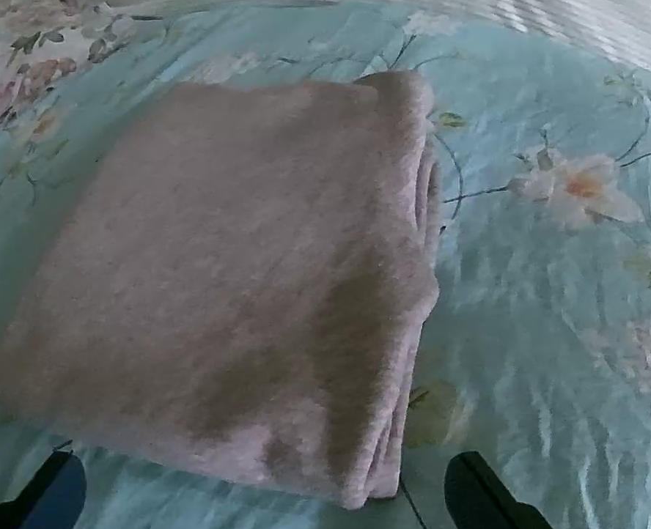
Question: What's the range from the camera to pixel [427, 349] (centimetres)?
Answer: It's about 21.8 cm away.

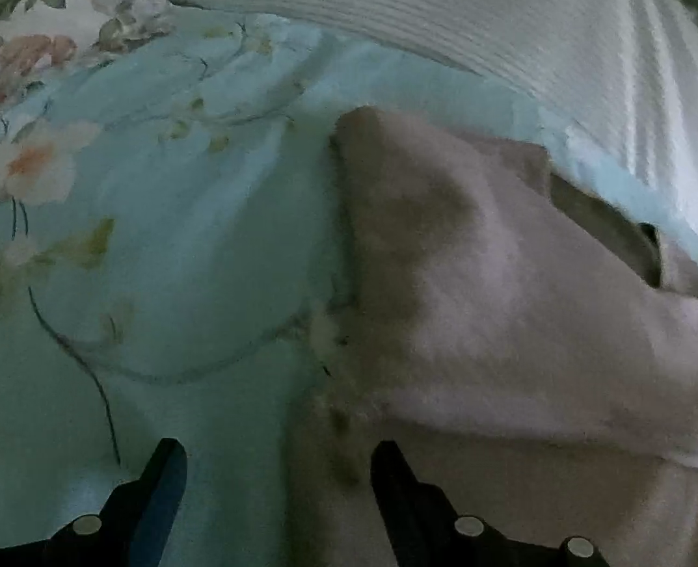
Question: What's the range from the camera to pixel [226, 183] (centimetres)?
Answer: It's about 19.4 cm away.

